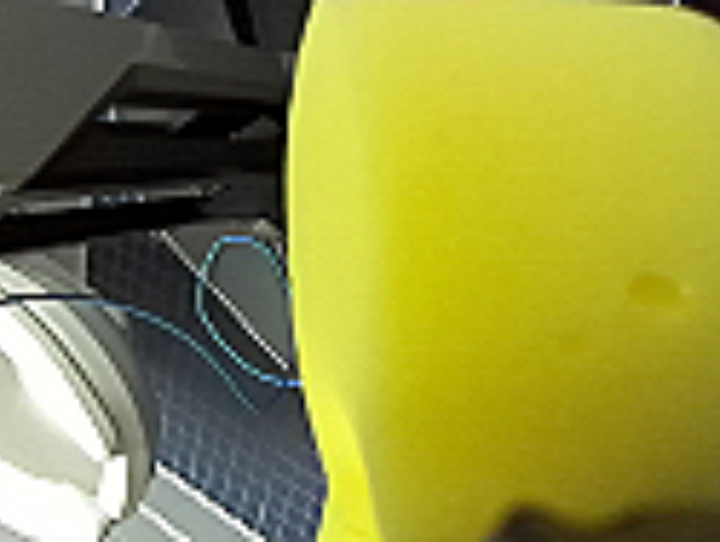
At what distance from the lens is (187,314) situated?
1.06m

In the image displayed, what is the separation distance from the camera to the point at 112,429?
0.62 m

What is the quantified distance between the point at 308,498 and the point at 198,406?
31.7cm

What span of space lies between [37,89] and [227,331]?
0.86 meters

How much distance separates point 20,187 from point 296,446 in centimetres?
91.6

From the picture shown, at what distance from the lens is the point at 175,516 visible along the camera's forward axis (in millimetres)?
1129

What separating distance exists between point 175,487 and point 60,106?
1.20 meters

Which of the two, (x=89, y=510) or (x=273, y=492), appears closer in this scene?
(x=89, y=510)

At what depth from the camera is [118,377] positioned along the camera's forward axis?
0.65 m

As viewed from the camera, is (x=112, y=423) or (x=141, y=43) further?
(x=112, y=423)

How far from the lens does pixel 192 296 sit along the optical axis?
1038 mm

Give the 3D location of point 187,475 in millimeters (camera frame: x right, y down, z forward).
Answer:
(-413, 490, 1202)

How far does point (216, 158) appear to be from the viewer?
0.26m

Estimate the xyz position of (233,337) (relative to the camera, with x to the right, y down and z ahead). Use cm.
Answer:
(-25.3, 13.3, 100.8)

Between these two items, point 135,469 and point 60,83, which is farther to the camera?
point 135,469

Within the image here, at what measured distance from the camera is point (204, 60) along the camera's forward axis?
262 mm

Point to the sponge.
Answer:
(544,262)

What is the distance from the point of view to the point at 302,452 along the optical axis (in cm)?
101.1
